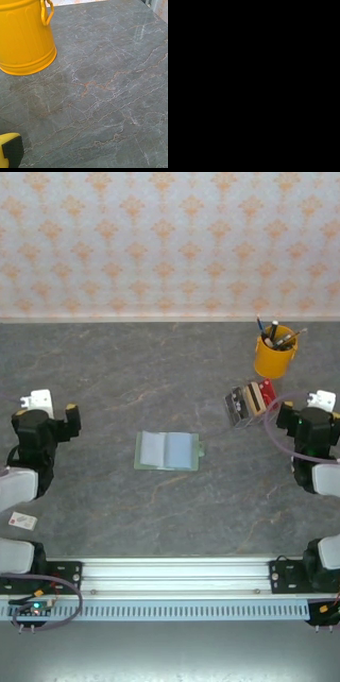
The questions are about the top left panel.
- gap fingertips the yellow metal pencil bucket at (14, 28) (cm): 16.5
